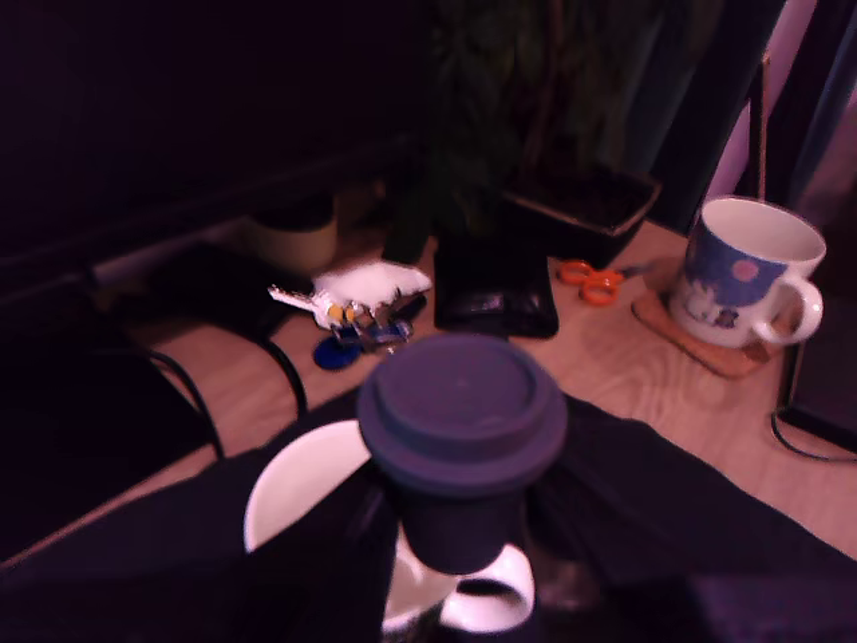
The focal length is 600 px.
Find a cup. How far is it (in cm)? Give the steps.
Location: (727, 307)
Opposite edges: (733, 346), (779, 209)
Size in the image = √((779 - 733)² + (346 - 209)²) = 145 px
Actual size ≈ 10.4 cm
Depth = focal length × actual size / size in the image = 600 × 10.4 / 145 = 43.0 cm
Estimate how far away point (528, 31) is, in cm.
41.6
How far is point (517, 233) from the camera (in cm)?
49.4
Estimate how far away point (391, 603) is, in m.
0.197
